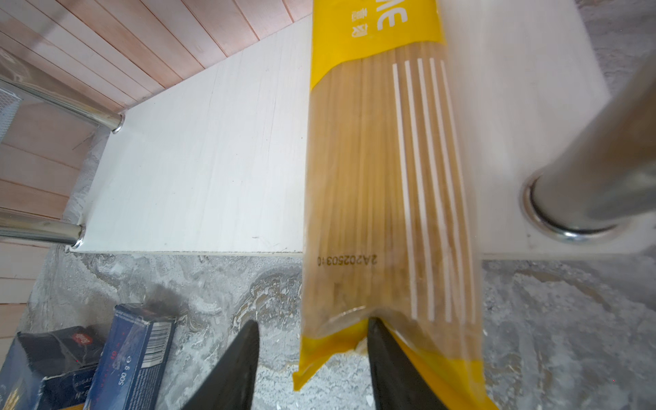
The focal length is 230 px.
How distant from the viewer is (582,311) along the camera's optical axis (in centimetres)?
12.5

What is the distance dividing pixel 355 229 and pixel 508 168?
0.247 feet

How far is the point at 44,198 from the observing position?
21.98 inches

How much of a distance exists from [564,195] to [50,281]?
73.5 cm

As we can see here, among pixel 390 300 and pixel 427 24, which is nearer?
pixel 390 300

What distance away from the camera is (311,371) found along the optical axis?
10.1 cm

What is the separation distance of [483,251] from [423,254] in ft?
0.12

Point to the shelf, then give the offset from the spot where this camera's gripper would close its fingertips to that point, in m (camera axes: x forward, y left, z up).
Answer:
(212, 169), offset (0.112, 0.088, 0.076)

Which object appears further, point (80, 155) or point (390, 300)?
point (80, 155)

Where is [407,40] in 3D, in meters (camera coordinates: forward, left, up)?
(0.117, -0.049, 0.077)

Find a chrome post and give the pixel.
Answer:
[585, 192]

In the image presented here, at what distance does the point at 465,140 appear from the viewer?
11.5 centimetres

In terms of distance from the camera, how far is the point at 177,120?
0.26m

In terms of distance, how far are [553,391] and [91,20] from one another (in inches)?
27.12

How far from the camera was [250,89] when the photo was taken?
214 mm

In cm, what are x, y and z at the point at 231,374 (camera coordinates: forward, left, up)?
(6.5, 2.3, -4.6)

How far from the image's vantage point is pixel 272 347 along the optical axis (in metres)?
0.20

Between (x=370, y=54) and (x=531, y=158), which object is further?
(x=370, y=54)

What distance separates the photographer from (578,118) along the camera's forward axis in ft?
0.32

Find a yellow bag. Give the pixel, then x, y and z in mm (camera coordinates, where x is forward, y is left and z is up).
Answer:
(383, 178), at (99, -31, 9)
